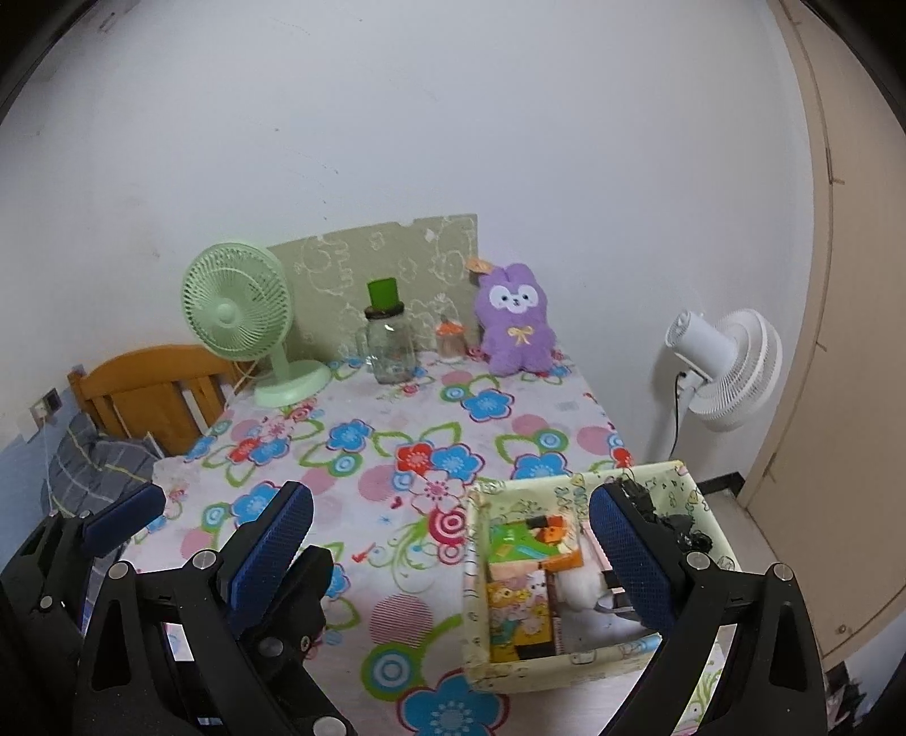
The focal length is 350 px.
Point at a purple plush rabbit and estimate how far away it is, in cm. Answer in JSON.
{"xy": [511, 302], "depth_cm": 60.9}
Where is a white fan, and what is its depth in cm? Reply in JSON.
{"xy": [734, 359], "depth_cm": 54.7}
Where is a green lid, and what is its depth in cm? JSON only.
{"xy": [385, 297], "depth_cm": 57.1}
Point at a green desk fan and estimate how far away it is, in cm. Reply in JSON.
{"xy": [237, 305], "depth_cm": 46.4}
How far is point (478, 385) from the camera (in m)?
0.599
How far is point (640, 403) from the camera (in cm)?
83.7
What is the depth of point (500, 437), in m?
0.473
